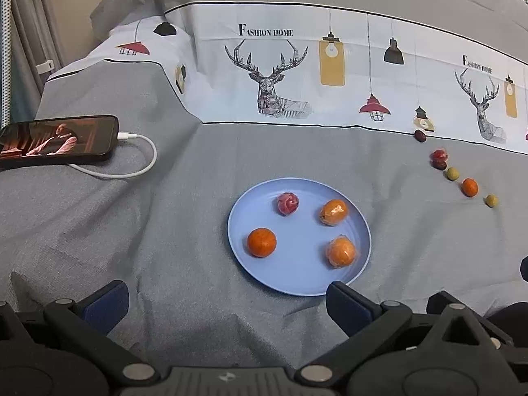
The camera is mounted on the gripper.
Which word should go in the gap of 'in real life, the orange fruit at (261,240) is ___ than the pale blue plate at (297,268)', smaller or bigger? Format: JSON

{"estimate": "smaller"}

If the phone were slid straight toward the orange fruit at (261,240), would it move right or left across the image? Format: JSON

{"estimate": "right"}

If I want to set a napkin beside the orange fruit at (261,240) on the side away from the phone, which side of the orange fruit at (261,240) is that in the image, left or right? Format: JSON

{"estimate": "right"}

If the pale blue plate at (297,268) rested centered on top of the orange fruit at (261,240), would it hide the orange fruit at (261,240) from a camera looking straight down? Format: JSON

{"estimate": "yes"}

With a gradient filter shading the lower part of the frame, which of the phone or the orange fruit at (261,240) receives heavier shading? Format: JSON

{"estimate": "the orange fruit"}

